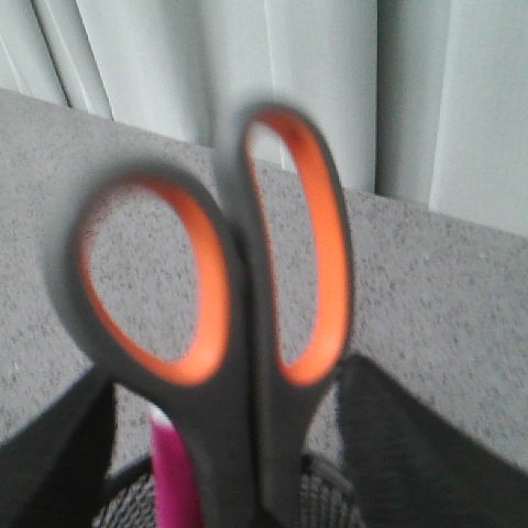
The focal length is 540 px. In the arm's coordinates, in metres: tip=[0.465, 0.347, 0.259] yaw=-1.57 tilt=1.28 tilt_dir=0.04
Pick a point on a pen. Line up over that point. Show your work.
Pen: pixel (175, 474)
Where the gripper would land: (236, 398)
Error right in the image ≈ -0.015 m
Error up in the image ≈ -0.012 m
Image right, in the arm's axes = (cos(yaw), sin(yaw)) = (cos(-1.57), sin(-1.57)) = (0.001, -1.000)
Image up, in the arm's axes = (-sin(yaw), cos(yaw)) = (1.000, 0.001)
Move = error right × image right + error up × image up = -0.015 × (0.001, -1.000) + (-0.012) × (1.000, 0.001) = (-0.012, 0.015) m
Goal = tip + move = (0.465, 0.347) + (-0.012, 0.015) = (0.453, 0.362) m
Length of the move = √((-0.012)² + 0.015²) = 0.019 m
Lined up before moving (within 0.02 m)? 0.019 < 0.02, so yes
